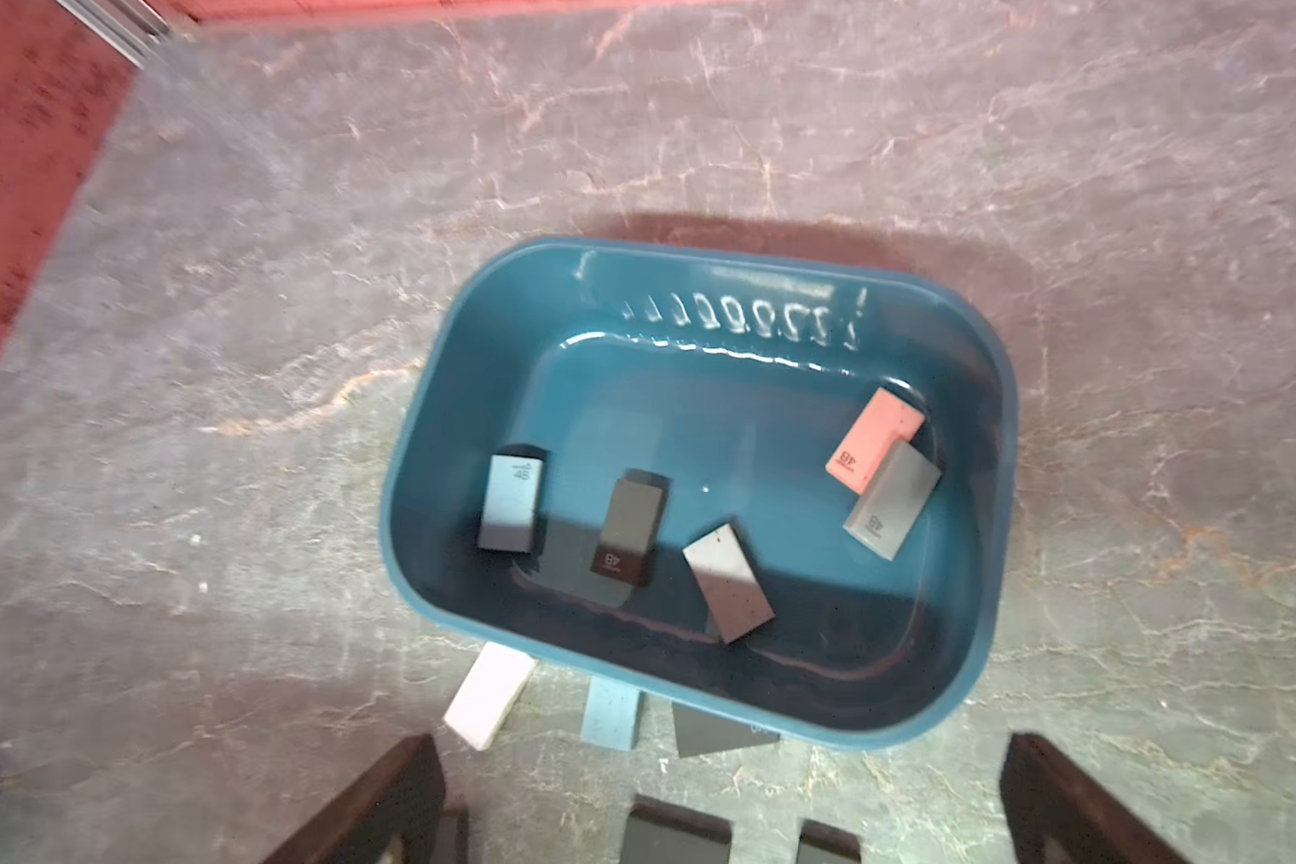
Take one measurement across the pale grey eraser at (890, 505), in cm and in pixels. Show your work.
Real size ≈ 4.4 cm
Opposite edges: (866, 545), (921, 454)
Size in the image = √((921 - 866)² + (545 - 454)²) = 106 px
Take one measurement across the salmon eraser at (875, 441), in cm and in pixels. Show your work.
Real size ≈ 4.6 cm
Opposite edges: (845, 484), (904, 400)
Size in the image = √((904 - 845)² + (484 - 400)²) = 103 px
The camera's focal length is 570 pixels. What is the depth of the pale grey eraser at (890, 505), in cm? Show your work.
Distance = focal length · real size / size in the image = 570 · 4.4 / 106 = 23.7 cm
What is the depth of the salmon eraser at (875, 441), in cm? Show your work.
Distance = focal length · real size / size in the image = 570 · 4.6 / 103 = 25.5 cm
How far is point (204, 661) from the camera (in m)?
0.315
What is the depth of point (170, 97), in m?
0.460
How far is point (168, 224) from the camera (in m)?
0.419
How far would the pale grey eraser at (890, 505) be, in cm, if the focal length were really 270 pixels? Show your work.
Distance = focal length · real size / size in the image = 270 · 4.4 / 106 = 11.2 cm
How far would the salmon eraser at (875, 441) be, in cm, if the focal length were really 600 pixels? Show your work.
Distance = focal length · real size / size in the image = 600 · 4.6 / 103 = 26.8 cm
